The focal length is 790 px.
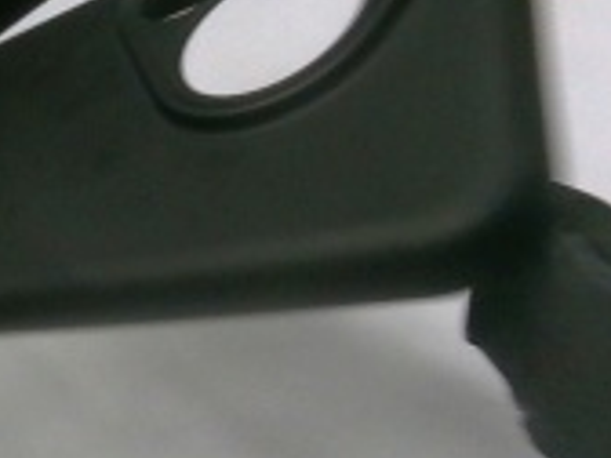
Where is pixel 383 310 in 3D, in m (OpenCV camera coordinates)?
(0.027, 0.030, 0.310)

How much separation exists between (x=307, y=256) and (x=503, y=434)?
19.8cm

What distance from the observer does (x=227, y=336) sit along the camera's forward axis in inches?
12.39

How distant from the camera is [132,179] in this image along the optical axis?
0.12 metres

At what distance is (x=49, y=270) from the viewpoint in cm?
11.5

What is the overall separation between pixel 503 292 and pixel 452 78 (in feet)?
0.08

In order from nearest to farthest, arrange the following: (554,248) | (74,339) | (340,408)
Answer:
(554,248) → (340,408) → (74,339)

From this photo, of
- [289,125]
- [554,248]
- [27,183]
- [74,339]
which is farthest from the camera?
[74,339]

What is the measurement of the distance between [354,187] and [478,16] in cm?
2.7

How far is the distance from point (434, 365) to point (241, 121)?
0.648 feet

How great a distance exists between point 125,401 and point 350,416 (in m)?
0.09

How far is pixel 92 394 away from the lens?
12.09 inches

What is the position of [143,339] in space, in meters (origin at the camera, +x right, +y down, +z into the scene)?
(-0.066, 0.045, 0.320)

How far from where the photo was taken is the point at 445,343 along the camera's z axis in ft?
0.97

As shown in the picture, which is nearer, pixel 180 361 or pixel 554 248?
pixel 554 248

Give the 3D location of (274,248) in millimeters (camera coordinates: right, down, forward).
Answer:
(-4, 2, 94)

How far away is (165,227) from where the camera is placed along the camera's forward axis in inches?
4.17

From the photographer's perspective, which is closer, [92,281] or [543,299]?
[543,299]

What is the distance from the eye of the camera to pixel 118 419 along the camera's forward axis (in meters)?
0.30

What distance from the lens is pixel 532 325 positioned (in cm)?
8.8

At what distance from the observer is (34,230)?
126 mm

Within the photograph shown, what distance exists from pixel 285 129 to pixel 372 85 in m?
0.01

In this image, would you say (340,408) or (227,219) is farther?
(340,408)
